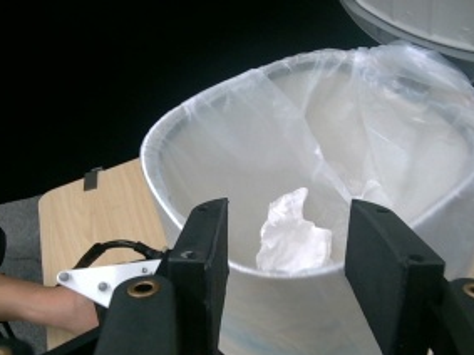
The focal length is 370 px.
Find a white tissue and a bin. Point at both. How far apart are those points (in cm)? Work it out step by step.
White tissue: at (295, 243), depth ≈ 29.0 cm
Bin: at (362, 123), depth ≈ 31.3 cm
Gap across the image ≈ 11.8 cm
Depth gap = 31.3 − 29.0 = 2.3 cm
Straight-line distance = √(gap across the image² + depth gap²) = √(11.8² + 2.3²) = 12.0 cm
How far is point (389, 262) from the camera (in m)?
0.08
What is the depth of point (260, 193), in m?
0.32
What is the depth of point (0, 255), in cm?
48.3
